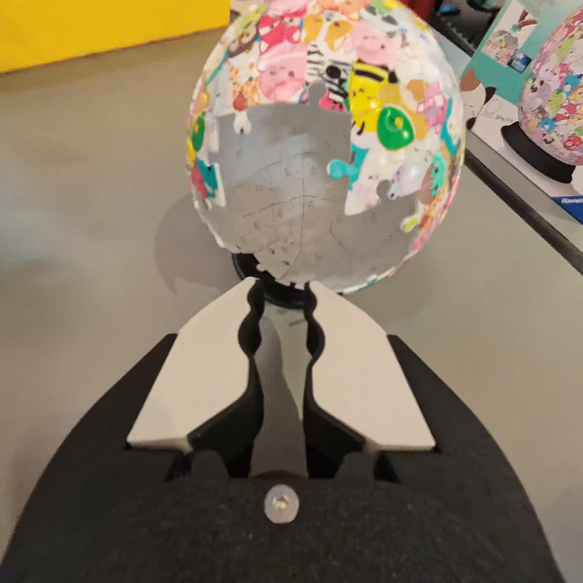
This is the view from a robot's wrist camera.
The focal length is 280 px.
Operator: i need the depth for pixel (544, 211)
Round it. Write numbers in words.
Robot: Twenty-eight centimetres.
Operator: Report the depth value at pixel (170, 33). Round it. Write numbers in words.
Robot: Thirty-one centimetres.
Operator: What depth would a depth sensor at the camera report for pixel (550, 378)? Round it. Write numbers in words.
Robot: Twenty centimetres.
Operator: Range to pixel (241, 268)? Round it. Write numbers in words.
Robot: Nineteen centimetres.
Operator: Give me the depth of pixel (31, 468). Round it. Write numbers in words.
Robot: Thirteen centimetres.
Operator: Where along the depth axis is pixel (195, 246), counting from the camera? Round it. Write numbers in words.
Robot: Twenty centimetres.
